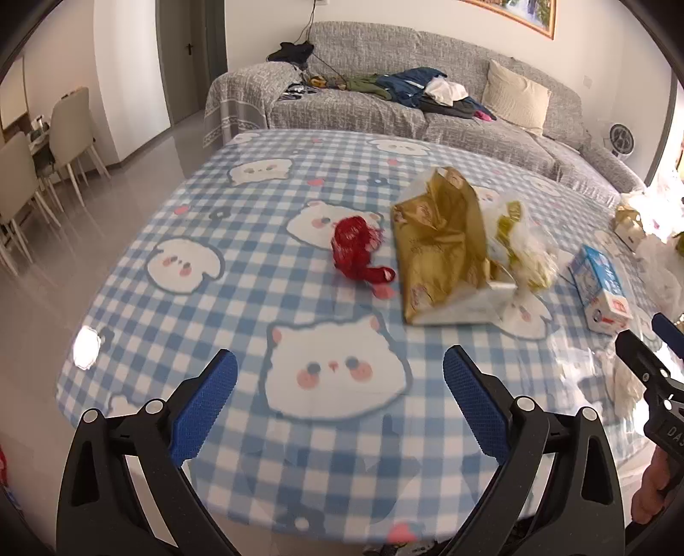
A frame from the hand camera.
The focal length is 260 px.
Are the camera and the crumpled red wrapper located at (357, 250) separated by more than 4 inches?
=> Yes
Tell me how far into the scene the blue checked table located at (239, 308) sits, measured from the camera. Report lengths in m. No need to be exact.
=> About 0.21 metres
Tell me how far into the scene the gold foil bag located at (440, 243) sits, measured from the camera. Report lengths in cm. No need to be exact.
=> About 23 centimetres
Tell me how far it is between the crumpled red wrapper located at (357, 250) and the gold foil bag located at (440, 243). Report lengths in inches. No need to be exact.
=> About 3 inches
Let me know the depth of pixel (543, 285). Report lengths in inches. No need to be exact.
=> About 7 inches
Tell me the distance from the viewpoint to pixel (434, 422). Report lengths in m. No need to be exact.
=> About 0.16 metres
